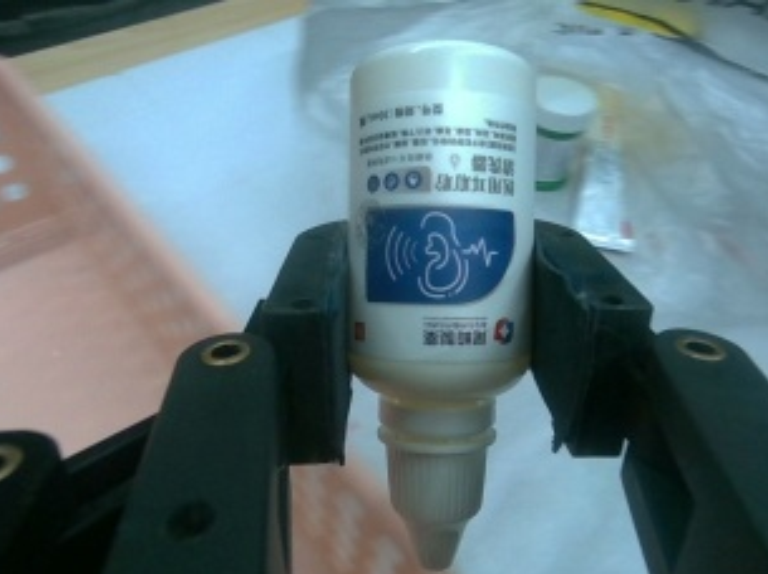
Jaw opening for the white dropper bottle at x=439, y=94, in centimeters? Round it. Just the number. 3
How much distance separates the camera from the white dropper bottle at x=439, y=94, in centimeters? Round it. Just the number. 9
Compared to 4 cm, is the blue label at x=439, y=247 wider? no
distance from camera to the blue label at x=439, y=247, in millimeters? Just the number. 91
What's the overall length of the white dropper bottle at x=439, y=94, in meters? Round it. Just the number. 0.09
